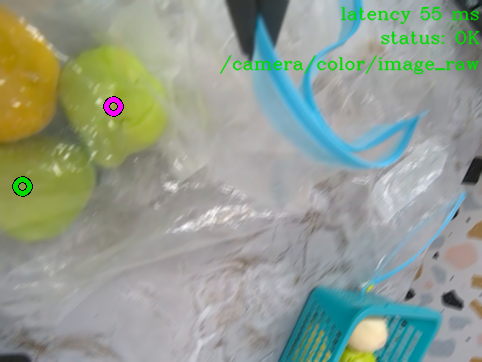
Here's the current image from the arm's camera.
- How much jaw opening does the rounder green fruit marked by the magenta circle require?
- 6.9 cm
